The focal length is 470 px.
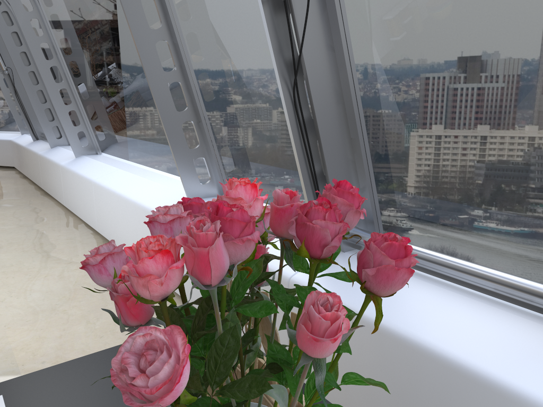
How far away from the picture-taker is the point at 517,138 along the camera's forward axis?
5.48ft

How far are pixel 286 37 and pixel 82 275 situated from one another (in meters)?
2.99

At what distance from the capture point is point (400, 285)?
18.5 inches

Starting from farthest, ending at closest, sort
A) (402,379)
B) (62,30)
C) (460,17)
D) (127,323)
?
(62,30)
(402,379)
(460,17)
(127,323)

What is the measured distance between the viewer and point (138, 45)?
3.22 meters

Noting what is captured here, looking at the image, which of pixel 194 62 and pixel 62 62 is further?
pixel 62 62

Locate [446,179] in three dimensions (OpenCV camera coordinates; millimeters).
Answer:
(744, -100, 1997)

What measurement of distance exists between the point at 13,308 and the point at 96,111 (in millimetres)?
3019

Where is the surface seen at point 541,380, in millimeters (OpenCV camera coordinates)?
(844, 553, 1470)

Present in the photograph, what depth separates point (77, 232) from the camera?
5425 mm

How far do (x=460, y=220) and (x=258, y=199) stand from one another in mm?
1728

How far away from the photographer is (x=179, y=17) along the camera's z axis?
3.22 m

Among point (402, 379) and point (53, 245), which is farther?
point (53, 245)

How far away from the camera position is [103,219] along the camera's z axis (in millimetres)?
4975

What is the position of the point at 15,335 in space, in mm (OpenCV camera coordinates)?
(-1692, 871, 3110)

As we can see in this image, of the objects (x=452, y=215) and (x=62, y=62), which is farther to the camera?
(x=62, y=62)

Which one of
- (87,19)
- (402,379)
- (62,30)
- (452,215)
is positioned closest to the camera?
(402,379)

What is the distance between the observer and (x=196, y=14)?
3.02m

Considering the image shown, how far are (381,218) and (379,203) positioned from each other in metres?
0.09

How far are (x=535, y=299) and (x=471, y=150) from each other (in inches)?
23.7

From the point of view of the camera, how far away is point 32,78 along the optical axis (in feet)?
24.2

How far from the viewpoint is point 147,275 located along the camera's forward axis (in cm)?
41

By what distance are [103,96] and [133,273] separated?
17.5ft
